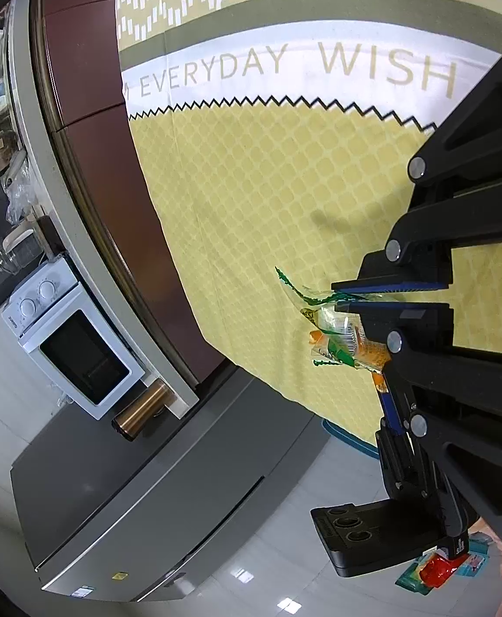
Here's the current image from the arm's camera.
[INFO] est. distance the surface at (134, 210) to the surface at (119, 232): 0.055 m
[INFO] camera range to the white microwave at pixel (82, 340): 0.652 m
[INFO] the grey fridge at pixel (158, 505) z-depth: 0.577 m
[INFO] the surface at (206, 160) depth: 0.186 m
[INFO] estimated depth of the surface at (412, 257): 0.070 m
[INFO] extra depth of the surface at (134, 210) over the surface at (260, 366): 0.123 m
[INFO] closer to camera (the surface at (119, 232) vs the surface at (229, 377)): the surface at (119, 232)
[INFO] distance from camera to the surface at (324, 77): 0.094 m
